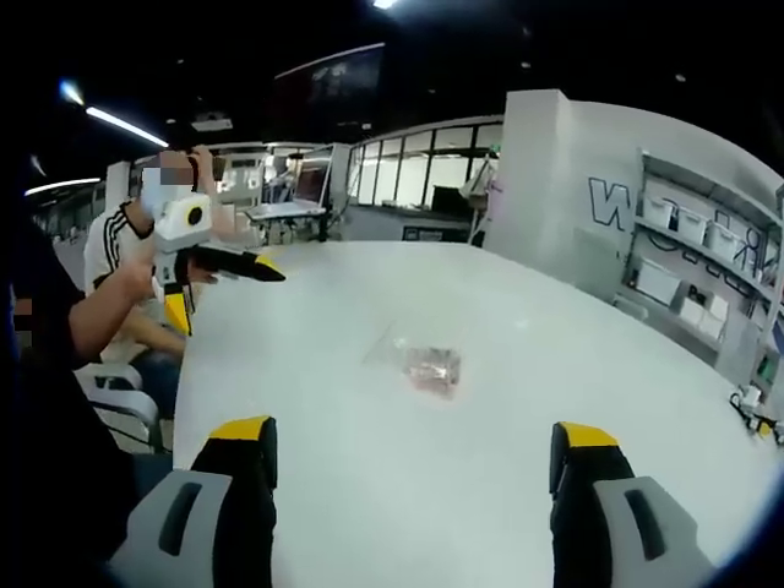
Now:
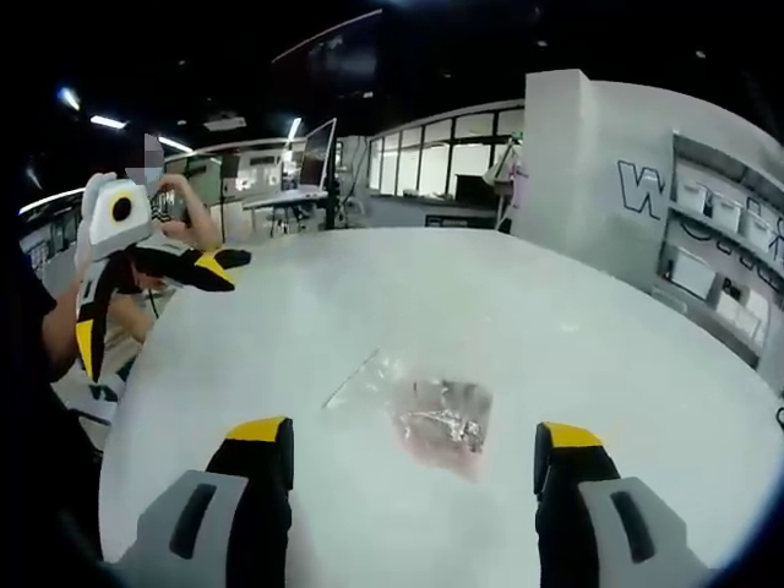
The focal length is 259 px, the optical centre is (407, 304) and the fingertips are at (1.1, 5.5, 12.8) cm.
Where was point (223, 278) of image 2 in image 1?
[278, 272]
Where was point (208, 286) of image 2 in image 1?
[266, 277]
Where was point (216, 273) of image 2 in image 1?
[272, 268]
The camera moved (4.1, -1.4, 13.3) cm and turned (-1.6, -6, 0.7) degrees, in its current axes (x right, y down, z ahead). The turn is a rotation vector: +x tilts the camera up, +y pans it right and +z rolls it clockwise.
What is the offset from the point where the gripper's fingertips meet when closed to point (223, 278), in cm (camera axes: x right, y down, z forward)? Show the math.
Match in image 1: (278, 272)
Lens distortion: too large to triangulate
Estimated depth: about 23.1 cm
Right of the camera: about -20.3 cm
Down from the camera: about -2.9 cm
Offset = (right, down, depth) - fingertips = (-20.3, -2.9, 23.1) - (1.1, 5.5, 12.8) = (-21.4, -8.4, 10.3) cm
Between the fingers? no
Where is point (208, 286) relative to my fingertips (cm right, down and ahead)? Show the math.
Match in image 1: (266, 277)
Lens distortion: too large to triangulate
Estimated depth: about 22.4 cm
Right of the camera: about -22.1 cm
Down from the camera: about -2.1 cm
Offset = (right, down, depth) - fingertips = (-22.1, -2.1, 22.4) - (1.1, 5.5, 12.8) = (-23.2, -7.6, 9.6) cm
Between the fingers? no
